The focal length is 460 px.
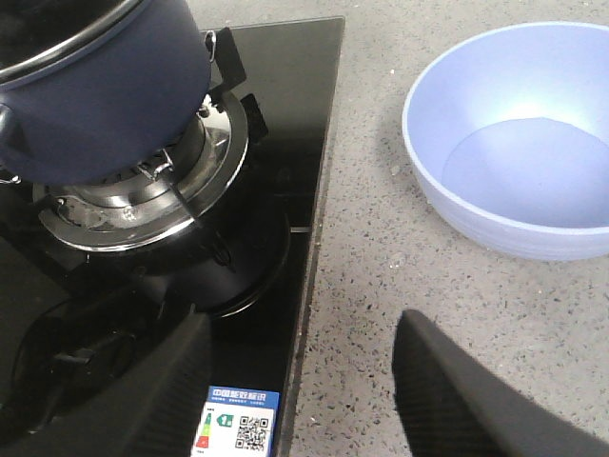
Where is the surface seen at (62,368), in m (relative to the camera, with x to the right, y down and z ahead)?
(-0.150, 0.091, 0.286)

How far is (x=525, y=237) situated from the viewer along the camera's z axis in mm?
213

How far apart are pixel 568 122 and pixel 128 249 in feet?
1.01

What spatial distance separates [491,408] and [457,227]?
0.612 ft

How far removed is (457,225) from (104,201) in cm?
24.7

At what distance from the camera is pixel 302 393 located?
25.8 centimetres

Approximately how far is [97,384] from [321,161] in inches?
8.11

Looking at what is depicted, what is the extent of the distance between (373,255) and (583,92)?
16.4 centimetres

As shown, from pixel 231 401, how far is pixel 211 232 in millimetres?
119

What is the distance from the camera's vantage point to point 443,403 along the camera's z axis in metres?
0.08

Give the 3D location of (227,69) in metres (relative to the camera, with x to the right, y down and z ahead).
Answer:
(-0.066, -0.122, 0.383)

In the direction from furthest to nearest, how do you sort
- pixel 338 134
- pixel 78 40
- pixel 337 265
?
1. pixel 338 134
2. pixel 337 265
3. pixel 78 40

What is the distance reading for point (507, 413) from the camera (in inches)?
2.79

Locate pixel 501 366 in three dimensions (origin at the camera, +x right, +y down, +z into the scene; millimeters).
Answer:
(101, 77, 245)

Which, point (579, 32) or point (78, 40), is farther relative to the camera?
point (579, 32)

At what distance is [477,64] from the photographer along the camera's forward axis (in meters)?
0.30

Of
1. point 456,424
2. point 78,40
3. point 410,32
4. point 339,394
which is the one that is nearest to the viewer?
point 456,424

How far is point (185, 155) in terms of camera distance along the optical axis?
1.124ft

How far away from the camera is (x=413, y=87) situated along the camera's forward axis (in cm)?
27.1

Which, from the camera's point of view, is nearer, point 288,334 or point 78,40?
point 78,40

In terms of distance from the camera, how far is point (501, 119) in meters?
0.32

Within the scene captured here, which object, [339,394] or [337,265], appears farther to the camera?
[337,265]

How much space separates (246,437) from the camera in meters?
0.24
